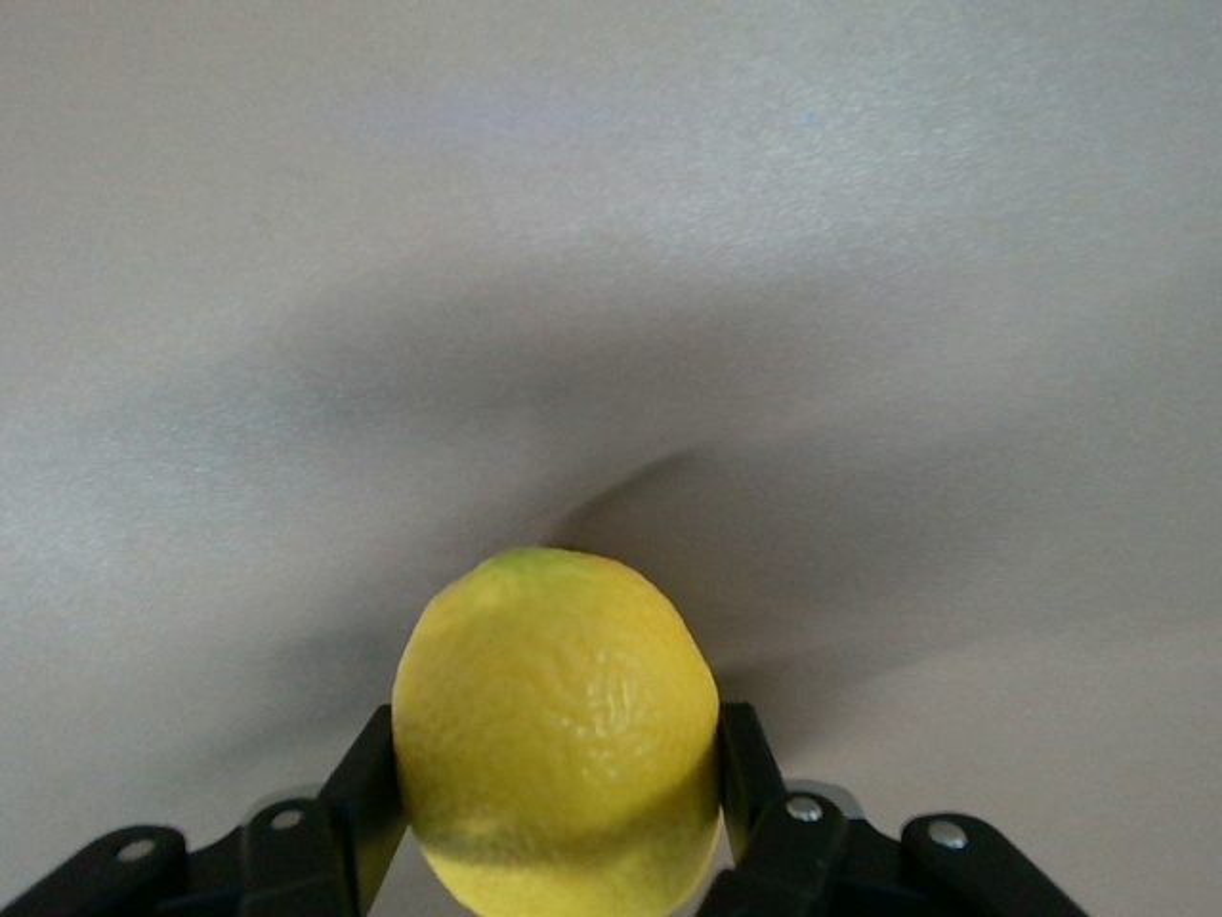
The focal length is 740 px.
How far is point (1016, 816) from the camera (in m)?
0.184
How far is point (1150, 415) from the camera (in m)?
0.159
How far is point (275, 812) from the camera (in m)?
0.112
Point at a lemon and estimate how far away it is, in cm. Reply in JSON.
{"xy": [554, 702], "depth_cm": 12.4}
